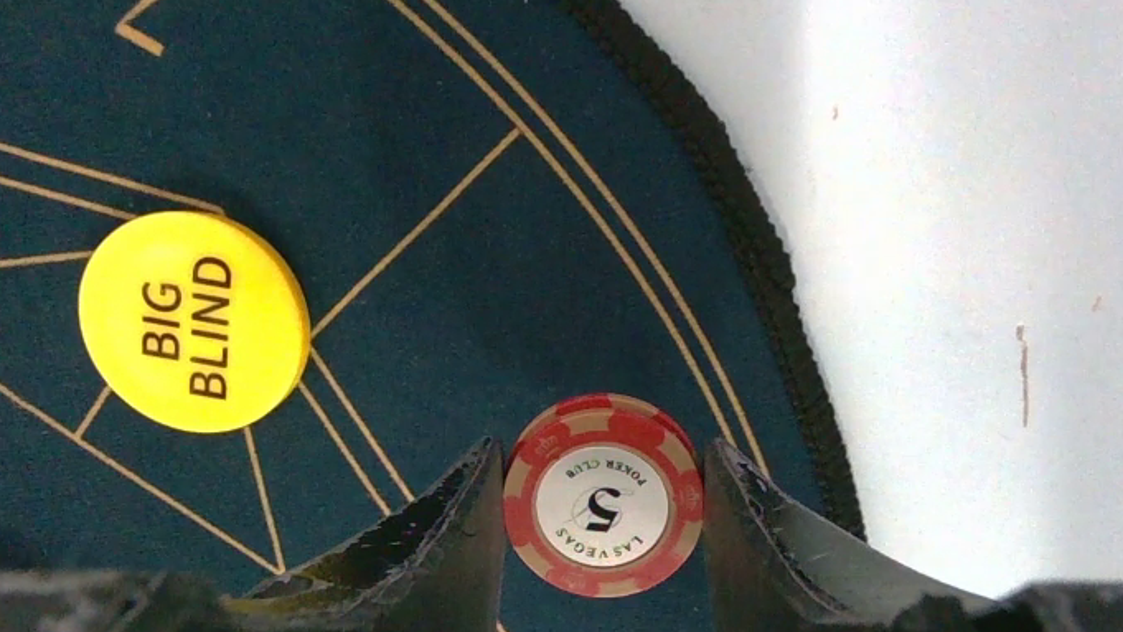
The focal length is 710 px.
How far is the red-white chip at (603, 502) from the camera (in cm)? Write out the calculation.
Real size ~ 4.0 cm
Opposite edges: (603, 395), (603, 596)
Size in the image = 596 - 395 = 201 px
Distance = focal length * real size / size in the image = 710 * 4.0 / 201 = 14.1 cm
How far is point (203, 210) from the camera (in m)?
0.155
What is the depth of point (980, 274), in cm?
16.4
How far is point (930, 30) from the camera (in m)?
0.151
